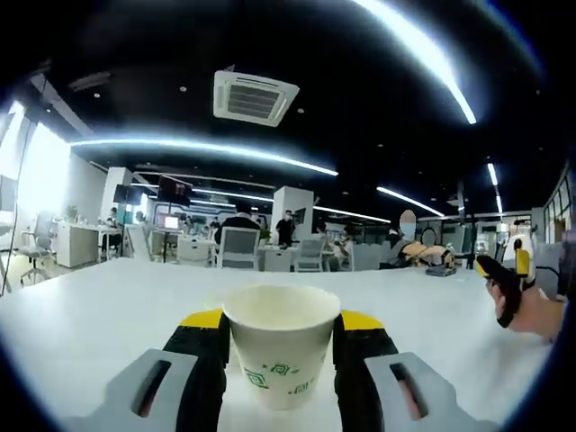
Question: Estimate depth: point (x=174, y=90).
(A) 0.81 m
(B) 1.26 m
(C) 1.97 m
Answer: (C)

Question: How far back from the lens is point (x=285, y=103)?
(A) 4.22 m
(B) 2.08 m
Answer: (B)

Question: Give the depth of point (x=373, y=223) relative to the camera.
(A) 8.91 m
(B) 5.33 m
Answer: (B)

Question: Is it the case that point (x=279, y=268) is closer to the camera than point (x=270, y=311)?
(A) Yes
(B) No
Answer: (B)

Question: Ranking point (x=210, y=92) and point (x=332, y=222) by distance from the camera, which comes out farther?
(A) point (x=210, y=92)
(B) point (x=332, y=222)
Answer: (B)

